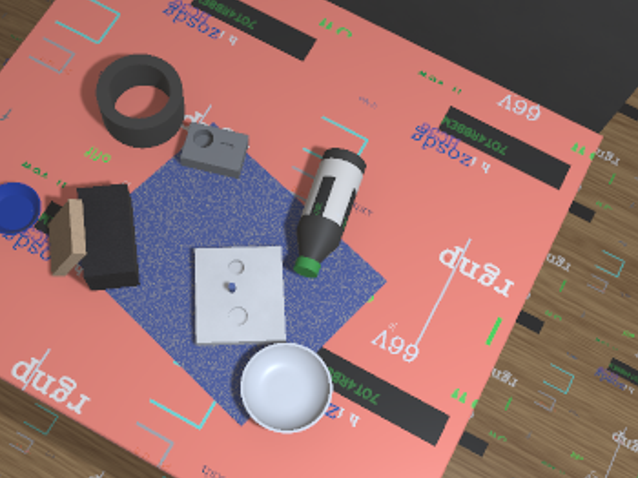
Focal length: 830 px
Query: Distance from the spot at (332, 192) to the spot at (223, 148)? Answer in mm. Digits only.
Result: 154
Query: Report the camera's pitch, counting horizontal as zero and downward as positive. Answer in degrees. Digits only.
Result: 67
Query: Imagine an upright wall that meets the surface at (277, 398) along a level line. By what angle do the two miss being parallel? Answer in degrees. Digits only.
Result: 90
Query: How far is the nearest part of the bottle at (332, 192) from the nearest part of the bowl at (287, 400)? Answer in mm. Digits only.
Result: 86
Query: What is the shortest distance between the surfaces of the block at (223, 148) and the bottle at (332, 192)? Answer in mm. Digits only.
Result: 92
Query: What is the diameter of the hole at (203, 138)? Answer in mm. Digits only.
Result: 26
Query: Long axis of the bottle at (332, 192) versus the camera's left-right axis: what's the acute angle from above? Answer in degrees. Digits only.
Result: 72
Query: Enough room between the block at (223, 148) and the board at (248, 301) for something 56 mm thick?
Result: Yes
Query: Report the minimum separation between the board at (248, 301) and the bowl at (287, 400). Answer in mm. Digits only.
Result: 10
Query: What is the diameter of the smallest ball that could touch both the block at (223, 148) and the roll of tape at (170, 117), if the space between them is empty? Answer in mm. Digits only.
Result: 15
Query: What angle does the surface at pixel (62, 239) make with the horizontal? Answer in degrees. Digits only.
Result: 59
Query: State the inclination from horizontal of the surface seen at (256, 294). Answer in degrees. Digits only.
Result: 0
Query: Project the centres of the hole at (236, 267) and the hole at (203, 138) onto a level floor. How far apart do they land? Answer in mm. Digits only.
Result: 173
